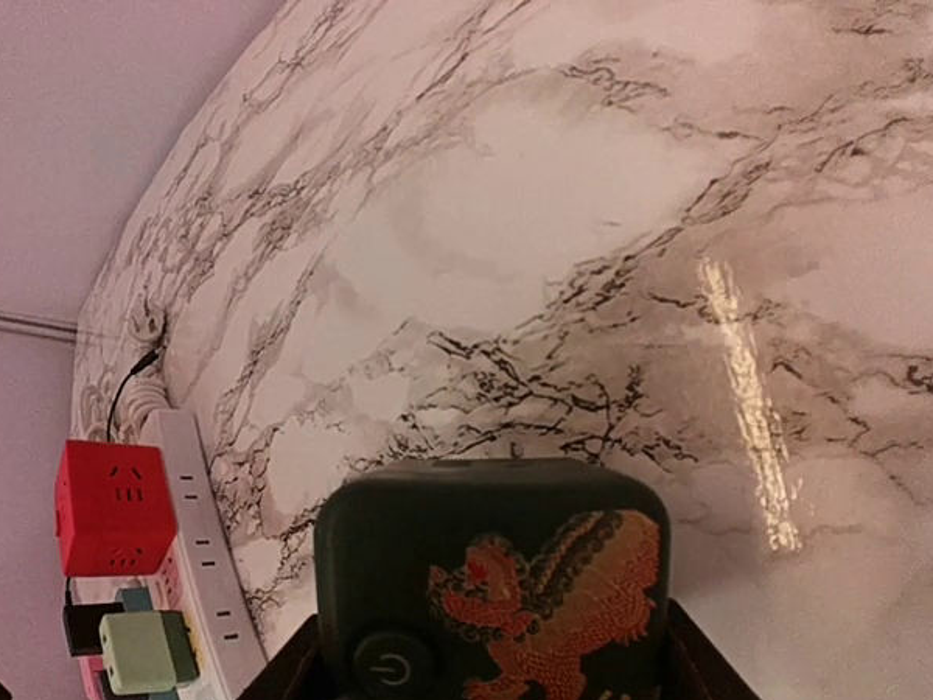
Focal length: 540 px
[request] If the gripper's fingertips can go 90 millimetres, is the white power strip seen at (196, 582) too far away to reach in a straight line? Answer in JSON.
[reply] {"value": true}
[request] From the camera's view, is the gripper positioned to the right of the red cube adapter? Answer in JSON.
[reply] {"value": true}
